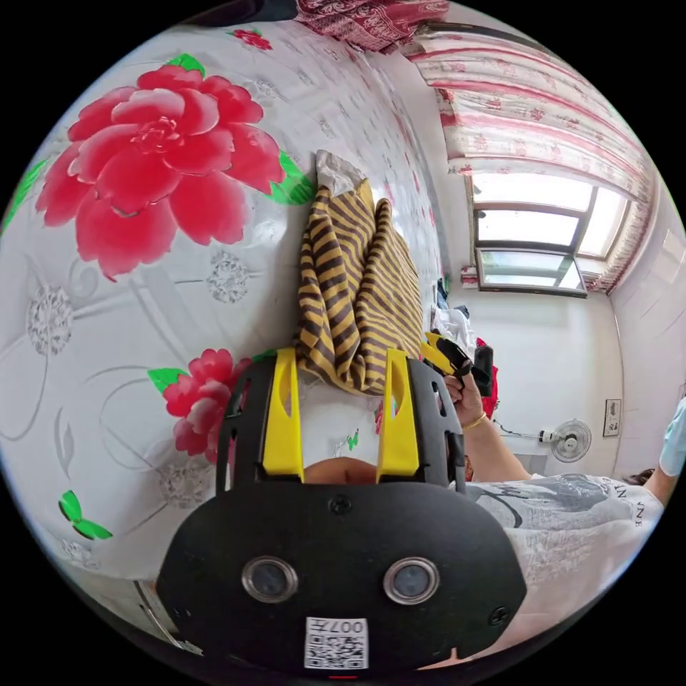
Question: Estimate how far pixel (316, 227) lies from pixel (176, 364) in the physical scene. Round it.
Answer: About 14 cm.

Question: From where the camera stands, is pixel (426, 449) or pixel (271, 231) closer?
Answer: Pixel (426, 449) is in front.

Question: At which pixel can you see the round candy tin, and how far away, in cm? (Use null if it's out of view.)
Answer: null

